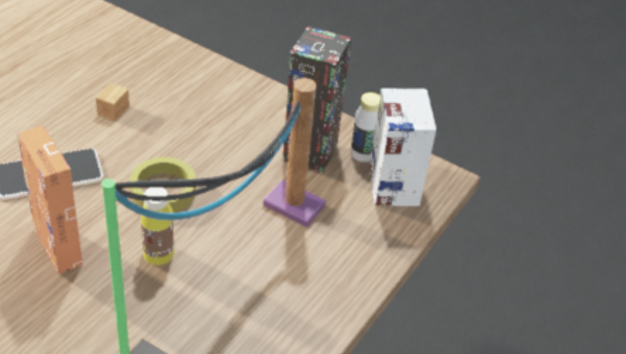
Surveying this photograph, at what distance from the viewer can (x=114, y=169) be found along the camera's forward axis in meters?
1.401

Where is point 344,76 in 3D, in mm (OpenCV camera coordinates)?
(48, -151, 1374)

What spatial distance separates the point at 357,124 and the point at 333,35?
0.509 ft

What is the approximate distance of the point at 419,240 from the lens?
4.410 ft

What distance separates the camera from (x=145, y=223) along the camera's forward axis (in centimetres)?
122.0

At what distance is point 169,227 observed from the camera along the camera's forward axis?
123.5 cm

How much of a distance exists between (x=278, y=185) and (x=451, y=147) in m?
1.654

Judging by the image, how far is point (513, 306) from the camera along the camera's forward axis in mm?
2497

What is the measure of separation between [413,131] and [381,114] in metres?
0.073

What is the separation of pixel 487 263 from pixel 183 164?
4.666ft

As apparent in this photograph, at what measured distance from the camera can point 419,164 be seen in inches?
52.54

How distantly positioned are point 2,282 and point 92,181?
215mm

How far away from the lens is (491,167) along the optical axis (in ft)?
9.517

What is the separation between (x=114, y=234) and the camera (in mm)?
928

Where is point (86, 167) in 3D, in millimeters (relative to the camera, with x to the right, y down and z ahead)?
(-345, -15, 1389)

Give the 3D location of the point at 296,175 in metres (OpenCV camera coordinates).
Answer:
(-0.023, -0.002, 1.311)

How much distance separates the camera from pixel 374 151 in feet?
4.604
